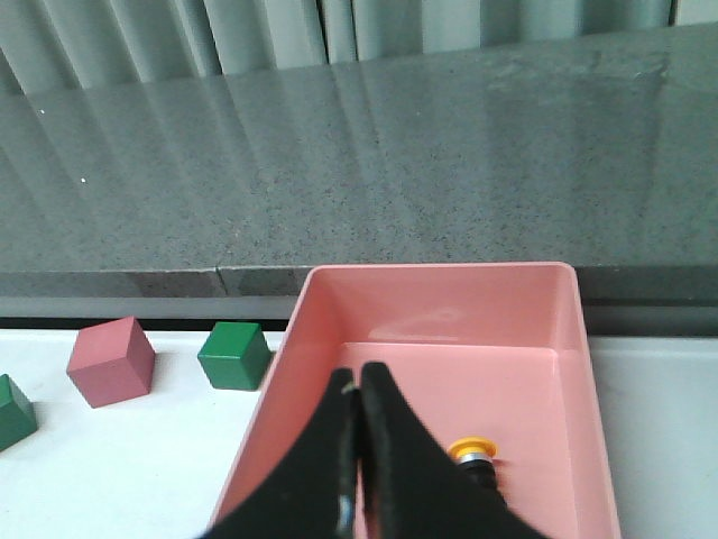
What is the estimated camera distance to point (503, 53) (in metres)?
0.924

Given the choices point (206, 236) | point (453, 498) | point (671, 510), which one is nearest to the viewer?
point (453, 498)

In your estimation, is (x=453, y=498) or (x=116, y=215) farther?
(x=116, y=215)

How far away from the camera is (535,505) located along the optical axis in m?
0.406

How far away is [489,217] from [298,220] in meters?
0.208

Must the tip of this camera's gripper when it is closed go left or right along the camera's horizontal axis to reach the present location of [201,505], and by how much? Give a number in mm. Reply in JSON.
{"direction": "left", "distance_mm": 136}

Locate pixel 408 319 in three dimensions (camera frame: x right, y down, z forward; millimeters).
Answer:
(44, 59, 528)

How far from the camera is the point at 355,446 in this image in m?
0.084

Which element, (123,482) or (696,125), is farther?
(696,125)

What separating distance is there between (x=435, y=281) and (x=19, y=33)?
1164mm

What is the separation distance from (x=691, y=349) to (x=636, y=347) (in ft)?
0.147

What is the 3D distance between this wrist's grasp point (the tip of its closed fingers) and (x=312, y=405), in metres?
0.383

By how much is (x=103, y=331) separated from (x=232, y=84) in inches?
24.95

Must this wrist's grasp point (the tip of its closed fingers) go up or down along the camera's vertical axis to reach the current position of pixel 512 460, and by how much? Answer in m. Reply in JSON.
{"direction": "down", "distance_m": 0.129}

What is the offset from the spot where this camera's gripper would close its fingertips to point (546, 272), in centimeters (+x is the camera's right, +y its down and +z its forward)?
(15.5, -2.0, 34.9)

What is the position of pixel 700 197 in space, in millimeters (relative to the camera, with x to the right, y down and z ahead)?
(315, -57, 518)

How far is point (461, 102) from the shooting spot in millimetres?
794

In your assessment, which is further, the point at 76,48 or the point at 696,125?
the point at 76,48

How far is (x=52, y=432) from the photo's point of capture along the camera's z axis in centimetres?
56.1

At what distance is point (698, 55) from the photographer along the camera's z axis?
2.539 feet

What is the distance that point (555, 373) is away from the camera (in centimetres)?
49.5

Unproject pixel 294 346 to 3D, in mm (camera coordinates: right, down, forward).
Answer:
(-58, 74, 462)

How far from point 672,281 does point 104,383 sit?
539mm

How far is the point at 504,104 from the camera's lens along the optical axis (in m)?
0.761

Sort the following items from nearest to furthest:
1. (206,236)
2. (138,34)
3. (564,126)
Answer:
(206,236) → (564,126) → (138,34)

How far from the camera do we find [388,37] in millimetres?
1011

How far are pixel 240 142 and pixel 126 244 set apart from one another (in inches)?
10.23
